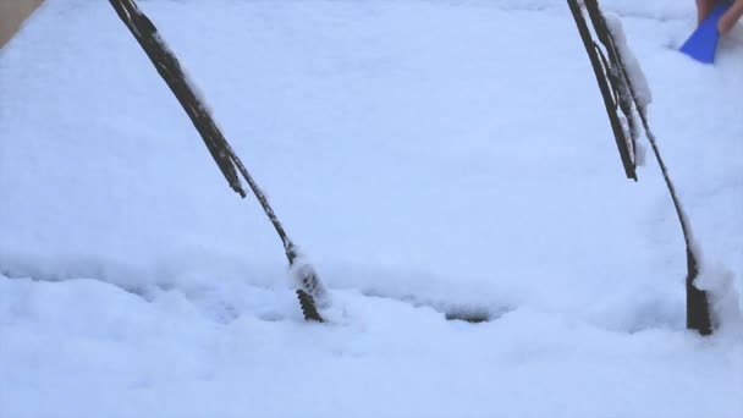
**Question:** Which is more close to camera, the clump of snow at (629, 61) or the hole in the snow at (468, 317)?
**Answer:** The clump of snow

**Question:** Please compute the straight-line distance between the clump of snow at (629, 61) and the hole in the snow at (468, 317). Measure in m. Round it.
**Answer:** Around 0.6 meters

**Question:** Among the hole in the snow at (468, 317) and the clump of snow at (629, 61), which one is larger lengthwise?
**Answer:** The clump of snow

